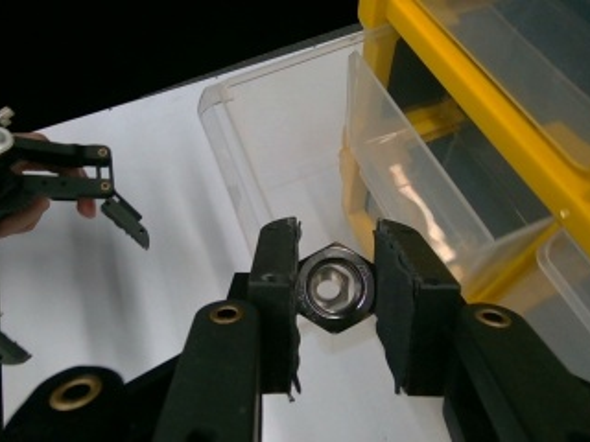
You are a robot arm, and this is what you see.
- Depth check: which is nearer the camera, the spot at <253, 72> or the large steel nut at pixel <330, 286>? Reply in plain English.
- The nearer one is the large steel nut at pixel <330, 286>.
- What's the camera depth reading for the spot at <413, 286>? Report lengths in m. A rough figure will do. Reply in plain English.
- Its depth is about 0.07 metres.
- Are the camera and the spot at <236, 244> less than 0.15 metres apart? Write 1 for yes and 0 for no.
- 0
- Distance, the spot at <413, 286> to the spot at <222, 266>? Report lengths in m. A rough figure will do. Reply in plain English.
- 0.29 metres
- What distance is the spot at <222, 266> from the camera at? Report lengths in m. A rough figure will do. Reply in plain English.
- It's roughly 0.35 metres from the lens.
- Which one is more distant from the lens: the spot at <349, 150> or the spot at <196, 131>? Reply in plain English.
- The spot at <196, 131>, I'd say.
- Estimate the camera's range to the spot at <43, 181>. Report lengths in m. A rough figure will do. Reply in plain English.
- 0.24 metres, roughly.
